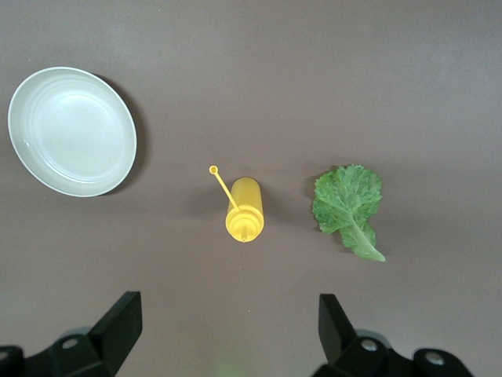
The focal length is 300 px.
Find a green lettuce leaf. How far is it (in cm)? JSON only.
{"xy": [347, 192], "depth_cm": 48.7}
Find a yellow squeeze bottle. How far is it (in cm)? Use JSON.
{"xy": [245, 221], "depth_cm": 36.3}
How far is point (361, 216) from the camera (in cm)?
50.1
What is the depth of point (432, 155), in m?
0.484
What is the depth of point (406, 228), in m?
0.523
